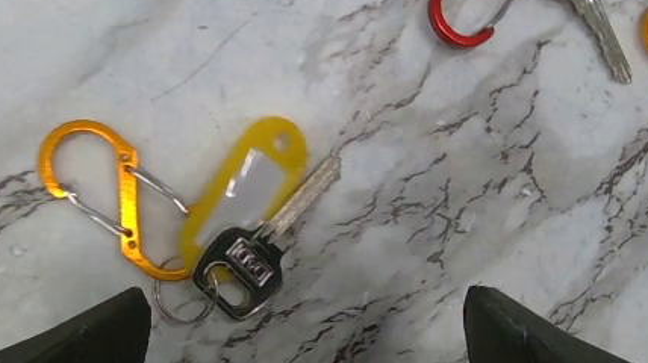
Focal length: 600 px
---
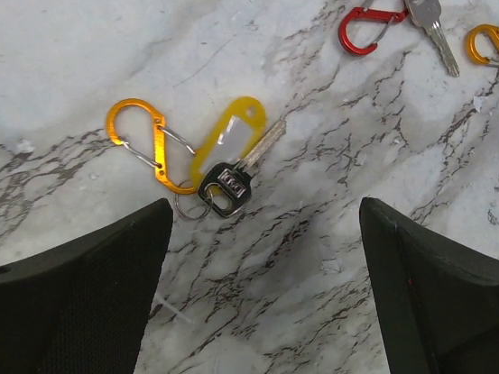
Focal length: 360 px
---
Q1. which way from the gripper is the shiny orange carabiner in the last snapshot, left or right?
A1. left

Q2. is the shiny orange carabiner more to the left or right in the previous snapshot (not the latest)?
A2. left

